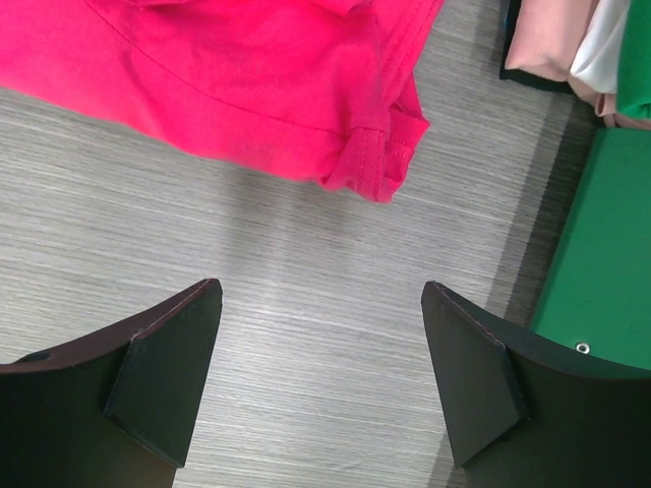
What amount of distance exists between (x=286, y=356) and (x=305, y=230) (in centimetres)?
8.3

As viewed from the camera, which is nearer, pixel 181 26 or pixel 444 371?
pixel 444 371

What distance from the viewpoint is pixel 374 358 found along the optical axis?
264 mm

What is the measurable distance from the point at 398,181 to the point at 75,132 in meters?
0.181

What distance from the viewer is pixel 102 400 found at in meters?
0.073

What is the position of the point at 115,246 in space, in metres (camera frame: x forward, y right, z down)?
(0.231, -0.123, 0.002)

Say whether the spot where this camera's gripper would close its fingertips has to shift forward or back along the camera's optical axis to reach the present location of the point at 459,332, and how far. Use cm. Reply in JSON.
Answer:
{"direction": "back", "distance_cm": 3.8}

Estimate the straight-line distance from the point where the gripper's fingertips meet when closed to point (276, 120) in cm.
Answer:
8.5

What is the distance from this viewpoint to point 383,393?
270 mm

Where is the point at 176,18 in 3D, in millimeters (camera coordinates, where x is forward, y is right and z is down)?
(190, -73, -109)

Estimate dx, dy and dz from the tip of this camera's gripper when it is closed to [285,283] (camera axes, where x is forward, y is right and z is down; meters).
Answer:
(0.098, -0.023, 0.006)

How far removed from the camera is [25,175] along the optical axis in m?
0.218

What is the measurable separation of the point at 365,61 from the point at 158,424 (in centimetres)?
17.0

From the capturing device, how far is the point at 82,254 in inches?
9.03

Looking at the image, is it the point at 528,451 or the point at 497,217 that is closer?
the point at 528,451

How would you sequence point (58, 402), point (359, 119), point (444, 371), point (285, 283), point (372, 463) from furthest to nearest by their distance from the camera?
point (372, 463)
point (285, 283)
point (359, 119)
point (444, 371)
point (58, 402)

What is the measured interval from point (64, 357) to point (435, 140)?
0.220 m

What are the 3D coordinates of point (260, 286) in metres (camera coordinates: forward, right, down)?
(0.246, -0.041, 0.026)

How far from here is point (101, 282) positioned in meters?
0.233

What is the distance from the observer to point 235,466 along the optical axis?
10.51 inches

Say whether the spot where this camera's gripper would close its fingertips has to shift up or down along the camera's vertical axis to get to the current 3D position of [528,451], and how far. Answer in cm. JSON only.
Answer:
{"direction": "down", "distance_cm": 2.1}

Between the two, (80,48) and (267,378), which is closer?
(80,48)

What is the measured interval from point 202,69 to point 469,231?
18.1cm

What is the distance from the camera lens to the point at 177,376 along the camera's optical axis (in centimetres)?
10.9

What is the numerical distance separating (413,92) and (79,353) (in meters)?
0.209

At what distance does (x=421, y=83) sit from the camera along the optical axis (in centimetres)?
23.4

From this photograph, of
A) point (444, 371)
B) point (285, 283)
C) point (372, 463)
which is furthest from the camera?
point (372, 463)
